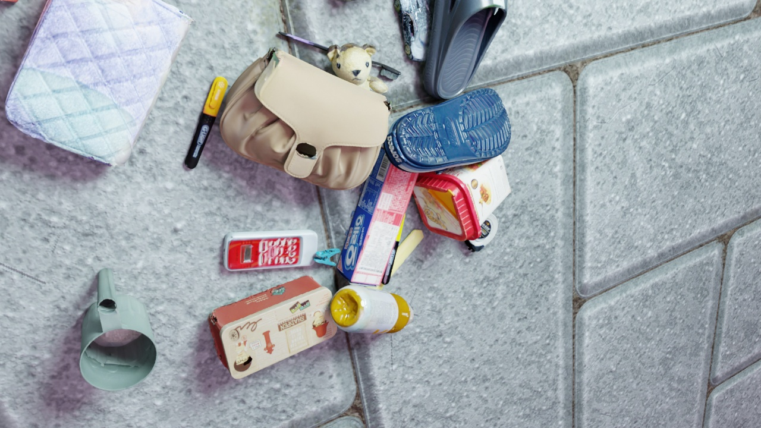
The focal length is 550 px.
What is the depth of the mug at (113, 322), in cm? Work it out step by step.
Edges: (109, 269), (100, 389)
Physical span parallel to the image plane ≈ 14.9 cm
Span in pixels = sqrt((109 - 100)^2 + (389 - 269)^2) = 120 px
Depth = focal length * physical span / span in pixels = 550 * 14.9 / 120 = 68.3 cm
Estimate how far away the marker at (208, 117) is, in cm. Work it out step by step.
Edges: (223, 77), (188, 168)
Physical span parallel to the image plane ≈ 12.4 cm
Span in pixels = sqrt((223 - 188)^2 + (168 - 77)^2) = 97 px
Depth = focal length * physical span / span in pixels = 550 * 12.4 / 97 = 70.3 cm
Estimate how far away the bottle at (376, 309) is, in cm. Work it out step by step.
Edges: (329, 306), (413, 312)
Physical span parallel to the image plane ≈ 12.9 cm
Span in pixels = sqrt((413 - 329)^2 + (312 - 306)^2) = 84 px
Depth = focal length * physical span / span in pixels = 550 * 12.9 / 84 = 84.5 cm
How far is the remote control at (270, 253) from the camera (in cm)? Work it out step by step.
Edges: (223, 252), (317, 247)
Physical span parallel to the image plane ≈ 13.5 cm
Span in pixels = sqrt((317 - 223)^2 + (252 - 247)^2) = 94 px
Depth = focal length * physical span / span in pixels = 550 * 13.5 / 94 = 79.0 cm
